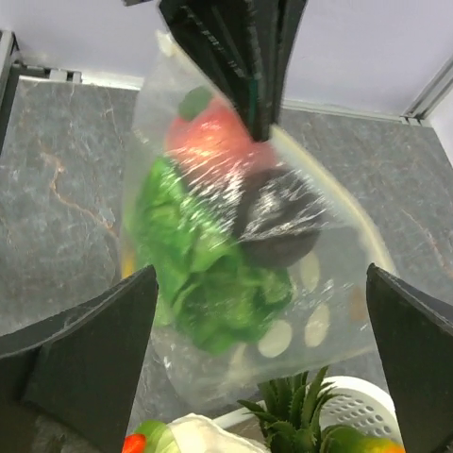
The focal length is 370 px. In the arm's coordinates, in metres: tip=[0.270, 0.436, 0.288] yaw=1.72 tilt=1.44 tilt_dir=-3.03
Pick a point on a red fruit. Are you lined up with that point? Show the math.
Red fruit: pixel (212, 148)
Where the gripper would land if it went straight down: (179, 388)
Offset right in the picture ≈ -0.021 m, after correcting for the viewing angle (in raw pixels, the point is right of the landing spot)
Offset up in the picture ≈ 0.098 m
Picture right, in the arm's axes = (cos(yaw), sin(yaw)) = (cos(1.72), sin(1.72)) = (-0.149, 0.989)
Picture up, in the arm's axes = (-sin(yaw), cos(yaw)) = (-0.989, -0.149)
Move = offset right × picture right + offset up × picture up = -0.021 × (-0.149, 0.989) + 0.098 × (-0.989, -0.149) = (-0.094, -0.035) m
Goal = tip + move = (0.270, 0.436) + (-0.094, -0.035) = (0.176, 0.401) m
Length of the move = √((-0.094)² + (-0.035)²) = 0.100 m
Lined up (within 0.02 m)? 0.100 ≥ 0.02, so no
